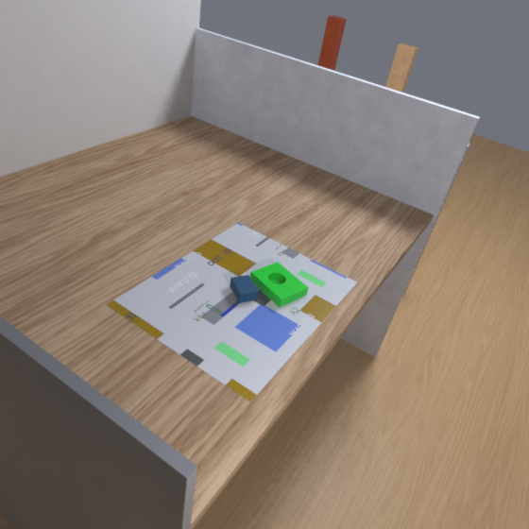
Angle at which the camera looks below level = 37°
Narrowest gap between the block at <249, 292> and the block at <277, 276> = 14 millimeters
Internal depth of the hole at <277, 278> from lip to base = 16 millimeters
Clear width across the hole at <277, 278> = 46 millimeters
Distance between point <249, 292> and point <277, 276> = 117 millimeters
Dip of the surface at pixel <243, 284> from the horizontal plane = 0°
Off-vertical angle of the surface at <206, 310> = 90°
